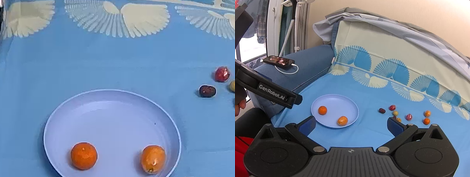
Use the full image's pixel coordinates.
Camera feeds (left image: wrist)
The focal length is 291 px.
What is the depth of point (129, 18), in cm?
70.4
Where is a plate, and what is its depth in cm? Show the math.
Pixel: (65, 118)
Edge pixels: (43, 143), (181, 143)
Size in the image = 181 − 43 = 138 px
True size ≈ 19.9 cm
Depth = focal length × true size ÷ size in the image = 291 × 19.9 ÷ 138 = 42.0 cm
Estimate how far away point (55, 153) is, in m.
0.406
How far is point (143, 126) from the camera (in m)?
0.454
